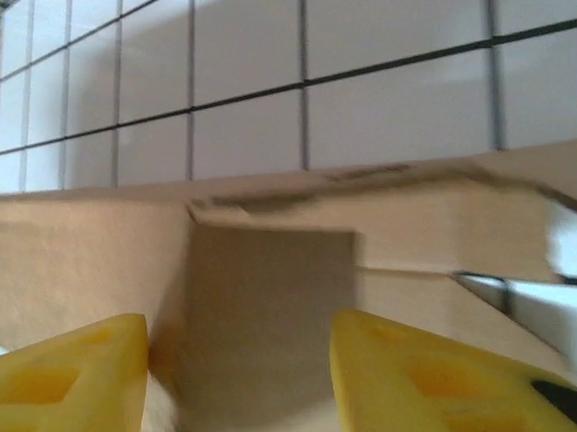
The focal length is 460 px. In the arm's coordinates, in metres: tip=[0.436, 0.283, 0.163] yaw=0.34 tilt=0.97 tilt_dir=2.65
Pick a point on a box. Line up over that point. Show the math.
Box: pixel (236, 266)
Where the gripper would land: (240, 337)
Error right in the image ≈ 0.002 m
Error up in the image ≈ 0.014 m
Image right, in the arm's axes = (cos(yaw), sin(yaw)) = (cos(0.34), sin(0.34)) = (0.943, 0.333)
Image up, in the arm's axes = (-sin(yaw), cos(yaw)) = (-0.333, 0.943)
Move = error right * image right + error up * image up = 0.002 * (0.943, 0.333) + 0.014 * (-0.333, 0.943) = (-0.003, 0.014) m
New position = tip + move = (0.436, 0.283) + (-0.003, 0.014) = (0.433, 0.297) m
Length of the move = sqrt((-0.003)^2 + 0.014^2) = 0.014 m
Lined up before moving (within 0.02 m)? 0.014 < 0.02, so yes
